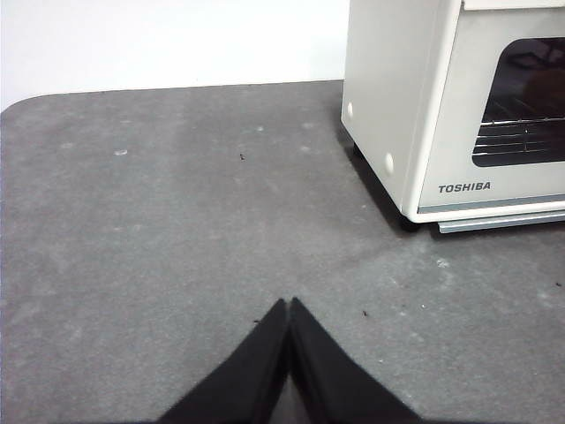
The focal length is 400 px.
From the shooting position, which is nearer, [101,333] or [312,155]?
[101,333]

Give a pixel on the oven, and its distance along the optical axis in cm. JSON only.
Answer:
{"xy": [441, 106], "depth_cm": 26.8}

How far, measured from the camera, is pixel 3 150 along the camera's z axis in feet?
1.656

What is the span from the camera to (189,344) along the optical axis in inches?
10.09

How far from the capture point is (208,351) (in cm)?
25.1

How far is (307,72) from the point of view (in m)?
0.725

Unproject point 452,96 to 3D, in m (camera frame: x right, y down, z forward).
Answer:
(0.107, -0.076, 0.264)

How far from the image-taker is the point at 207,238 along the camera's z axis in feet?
1.138

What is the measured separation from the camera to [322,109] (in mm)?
608

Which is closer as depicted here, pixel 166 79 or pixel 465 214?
pixel 465 214

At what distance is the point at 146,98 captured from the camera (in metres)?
0.663

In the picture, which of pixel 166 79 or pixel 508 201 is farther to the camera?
pixel 166 79

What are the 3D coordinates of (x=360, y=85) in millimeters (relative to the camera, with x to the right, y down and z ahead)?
(71, -127, 399)

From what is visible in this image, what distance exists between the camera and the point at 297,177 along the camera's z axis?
43.5cm

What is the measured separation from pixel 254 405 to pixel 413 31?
273 millimetres

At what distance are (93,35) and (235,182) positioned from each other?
1.352ft

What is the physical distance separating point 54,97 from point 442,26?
655 mm

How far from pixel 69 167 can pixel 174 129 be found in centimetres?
14.5
